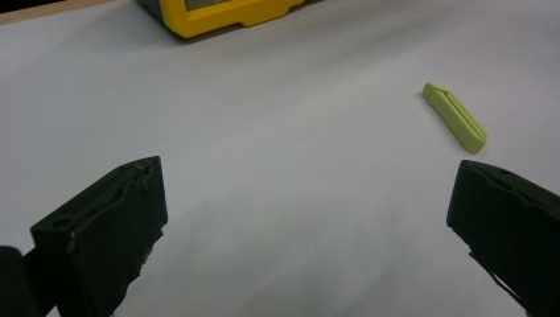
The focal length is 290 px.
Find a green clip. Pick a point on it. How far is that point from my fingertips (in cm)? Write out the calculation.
Where the fingertips would meet: at (305, 175), depth ≈ 11.2 cm
Green clip: at (456, 118), depth ≈ 19.4 cm
Ahead = object depth - fingertip depth = 19.4 - 11.2 = 8.2 cm
Right of the fingertips ≈ 11.1 cm
Down from the fingertips ≈ -3.4 cm
Straight-line distance = sqrt(ahead^2 + right^2 + down^2) = sqrt(8.2^2 + 11.1^2 + (-3.4)^2) = 14.2 cm
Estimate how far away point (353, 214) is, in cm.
15.5
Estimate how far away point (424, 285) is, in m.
0.13
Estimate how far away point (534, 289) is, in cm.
6.4
